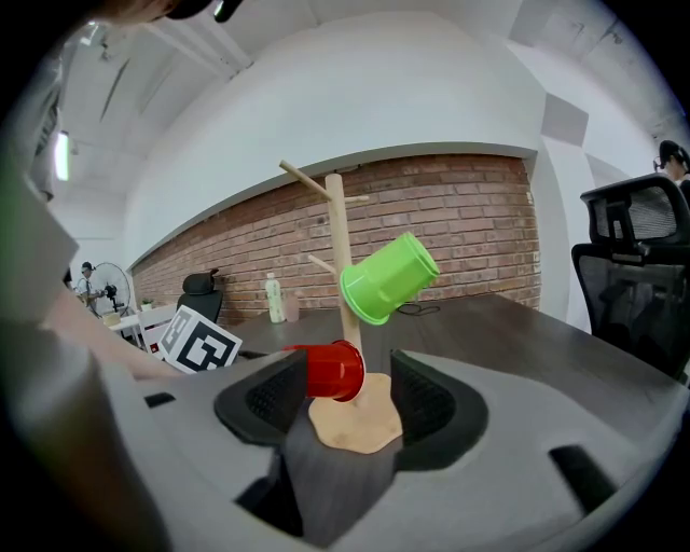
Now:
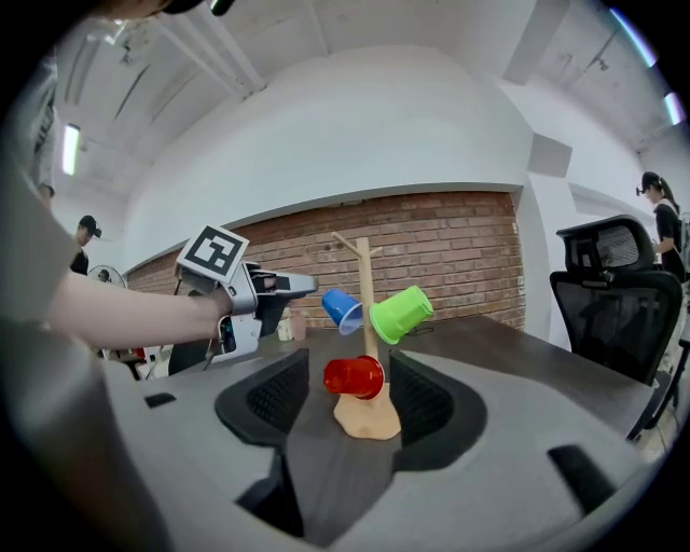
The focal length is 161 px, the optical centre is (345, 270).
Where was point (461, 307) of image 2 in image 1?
[471, 285]
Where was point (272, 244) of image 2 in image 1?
[263, 221]
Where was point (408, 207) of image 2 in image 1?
[409, 172]
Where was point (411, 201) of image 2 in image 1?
[412, 165]
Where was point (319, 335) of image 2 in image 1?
[313, 316]
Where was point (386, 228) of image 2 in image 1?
[385, 195]
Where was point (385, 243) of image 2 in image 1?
[384, 212]
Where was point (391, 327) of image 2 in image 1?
[371, 297]
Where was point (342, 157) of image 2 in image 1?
[332, 121]
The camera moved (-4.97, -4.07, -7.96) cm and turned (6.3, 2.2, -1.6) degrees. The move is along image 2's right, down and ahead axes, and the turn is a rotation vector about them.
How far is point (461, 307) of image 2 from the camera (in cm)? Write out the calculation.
In image 1: (471, 285)
Lens distortion: too large to triangulate
Depth by eye ≈ 73.3 cm
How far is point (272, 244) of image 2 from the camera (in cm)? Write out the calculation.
In image 1: (263, 221)
Lens distortion: too large to triangulate
Depth by eye ≈ 96.2 cm
